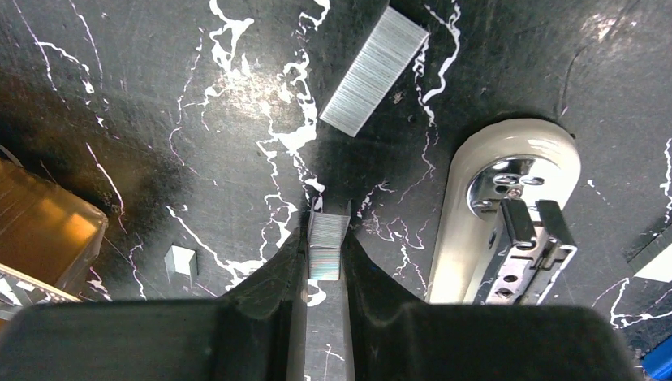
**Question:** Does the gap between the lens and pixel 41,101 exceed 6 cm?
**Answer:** Yes

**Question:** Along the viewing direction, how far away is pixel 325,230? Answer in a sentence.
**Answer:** From where the picture was taken, pixel 325,230 is about 5.4 in away.

